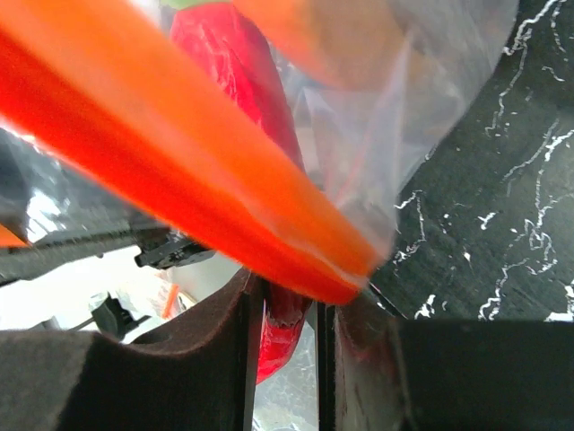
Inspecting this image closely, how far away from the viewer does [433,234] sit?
0.31 meters

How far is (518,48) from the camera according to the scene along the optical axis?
0.22 m

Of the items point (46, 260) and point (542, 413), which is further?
point (46, 260)

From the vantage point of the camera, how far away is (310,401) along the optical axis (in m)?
0.55

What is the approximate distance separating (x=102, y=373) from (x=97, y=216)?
7.3 centimetres

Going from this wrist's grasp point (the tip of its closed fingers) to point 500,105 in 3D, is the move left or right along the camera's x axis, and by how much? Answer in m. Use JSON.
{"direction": "right", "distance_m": 0.134}

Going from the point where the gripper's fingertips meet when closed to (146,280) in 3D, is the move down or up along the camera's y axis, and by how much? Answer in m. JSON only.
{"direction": "down", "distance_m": 0.125}

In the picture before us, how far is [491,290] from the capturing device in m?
0.28

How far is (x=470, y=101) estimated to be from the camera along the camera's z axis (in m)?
0.25

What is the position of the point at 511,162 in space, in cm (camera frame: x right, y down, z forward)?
(14.7, -3.4, 24.4)

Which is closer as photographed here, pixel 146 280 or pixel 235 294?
pixel 235 294

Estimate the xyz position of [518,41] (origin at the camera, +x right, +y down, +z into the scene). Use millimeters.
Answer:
(138, -103, 221)

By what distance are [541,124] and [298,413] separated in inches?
21.04

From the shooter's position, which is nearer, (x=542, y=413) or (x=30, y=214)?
(x=542, y=413)

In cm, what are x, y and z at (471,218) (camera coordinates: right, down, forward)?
(13.6, 0.2, 27.7)

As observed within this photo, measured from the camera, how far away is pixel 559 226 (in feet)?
0.76

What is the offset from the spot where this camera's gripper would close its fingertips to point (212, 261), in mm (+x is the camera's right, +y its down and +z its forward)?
(-125, 58, 506)

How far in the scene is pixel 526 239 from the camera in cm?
25.0

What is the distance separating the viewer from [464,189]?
275 millimetres

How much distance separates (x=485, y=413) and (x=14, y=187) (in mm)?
104

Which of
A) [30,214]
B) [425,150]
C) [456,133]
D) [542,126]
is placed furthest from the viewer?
[425,150]

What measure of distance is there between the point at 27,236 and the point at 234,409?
0.06m

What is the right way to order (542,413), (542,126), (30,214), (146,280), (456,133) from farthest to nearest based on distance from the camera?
(146,280) → (456,133) → (542,126) → (30,214) → (542,413)

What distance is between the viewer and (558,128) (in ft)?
0.71

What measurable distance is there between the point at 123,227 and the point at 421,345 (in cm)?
8.8

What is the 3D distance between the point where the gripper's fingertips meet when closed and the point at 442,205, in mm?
187

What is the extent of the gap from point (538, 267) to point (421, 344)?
0.27 m
